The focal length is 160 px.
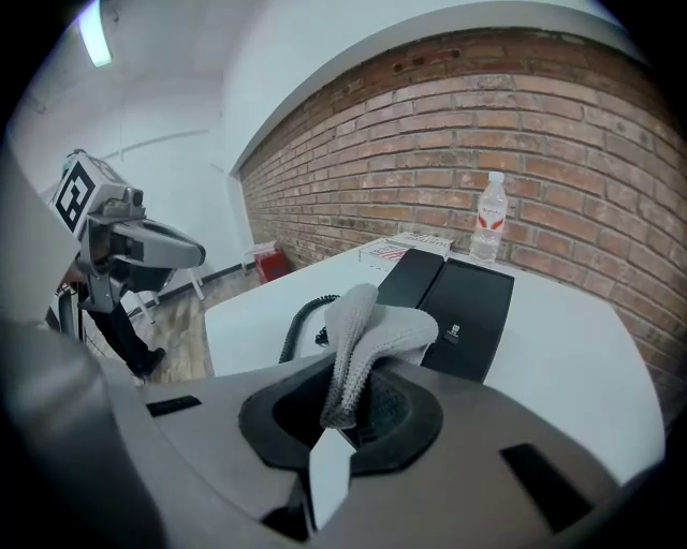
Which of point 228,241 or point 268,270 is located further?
point 228,241

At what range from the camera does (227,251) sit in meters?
2.155

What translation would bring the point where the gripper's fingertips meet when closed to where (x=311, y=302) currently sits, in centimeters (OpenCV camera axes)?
(-4.7, -0.6, 14.7)

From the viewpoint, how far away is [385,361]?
8.5cm

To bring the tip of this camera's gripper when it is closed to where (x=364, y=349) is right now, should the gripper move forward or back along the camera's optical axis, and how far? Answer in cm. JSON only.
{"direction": "back", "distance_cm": 2.2}

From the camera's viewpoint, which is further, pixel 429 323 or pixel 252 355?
pixel 252 355

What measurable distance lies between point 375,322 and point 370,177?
24.26 inches

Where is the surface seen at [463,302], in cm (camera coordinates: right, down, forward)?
(10.2, 2.5, 12.1)

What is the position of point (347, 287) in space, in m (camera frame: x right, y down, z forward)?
(0.003, 0.028, 0.313)

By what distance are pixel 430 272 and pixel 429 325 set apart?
0.069 m

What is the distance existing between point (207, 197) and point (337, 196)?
7.388ft

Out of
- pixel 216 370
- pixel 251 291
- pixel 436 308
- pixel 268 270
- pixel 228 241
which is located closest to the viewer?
pixel 436 308

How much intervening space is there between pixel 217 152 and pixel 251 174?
0.962 meters

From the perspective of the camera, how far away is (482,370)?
3.22 inches

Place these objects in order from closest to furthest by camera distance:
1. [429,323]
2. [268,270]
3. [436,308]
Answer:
[429,323], [436,308], [268,270]

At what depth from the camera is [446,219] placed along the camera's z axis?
435mm

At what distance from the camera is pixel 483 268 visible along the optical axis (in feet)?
0.437

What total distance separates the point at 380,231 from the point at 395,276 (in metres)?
0.493

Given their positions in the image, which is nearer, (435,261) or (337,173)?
(435,261)

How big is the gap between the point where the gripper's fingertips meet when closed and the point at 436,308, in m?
0.092

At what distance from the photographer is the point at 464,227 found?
405 millimetres

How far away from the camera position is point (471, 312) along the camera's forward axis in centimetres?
11.3

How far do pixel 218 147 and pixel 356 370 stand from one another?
2.943 metres

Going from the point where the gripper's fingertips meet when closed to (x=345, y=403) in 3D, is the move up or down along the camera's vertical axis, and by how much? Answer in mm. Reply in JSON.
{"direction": "down", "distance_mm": 17}

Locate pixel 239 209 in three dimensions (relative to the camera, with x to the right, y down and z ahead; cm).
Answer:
(-157.1, -95.4, 206.8)

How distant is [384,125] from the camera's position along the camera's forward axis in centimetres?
43.9

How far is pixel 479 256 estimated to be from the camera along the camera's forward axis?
1.024ft
